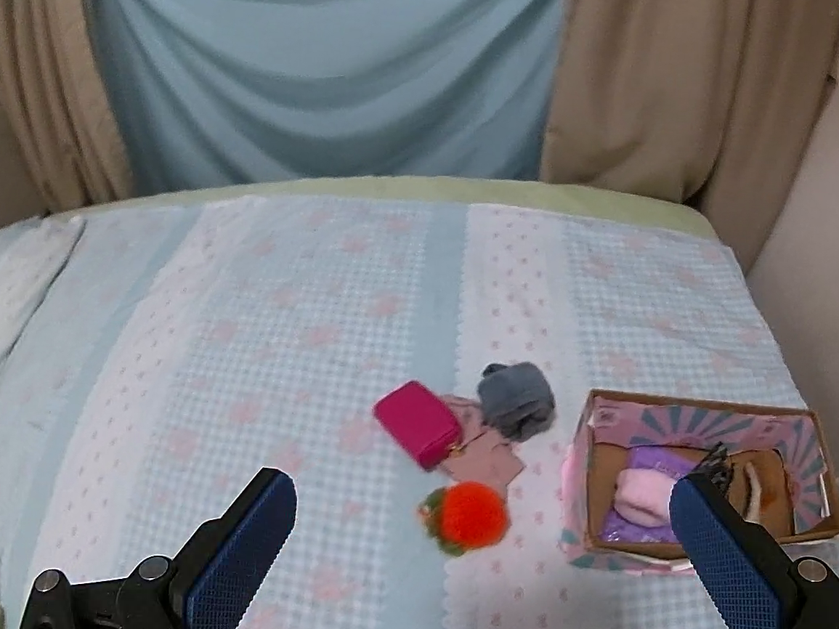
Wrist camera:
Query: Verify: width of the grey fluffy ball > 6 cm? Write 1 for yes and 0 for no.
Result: 1
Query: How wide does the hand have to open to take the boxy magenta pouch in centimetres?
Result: Approx. 10.1 cm
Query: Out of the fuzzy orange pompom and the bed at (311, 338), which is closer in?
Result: The fuzzy orange pompom
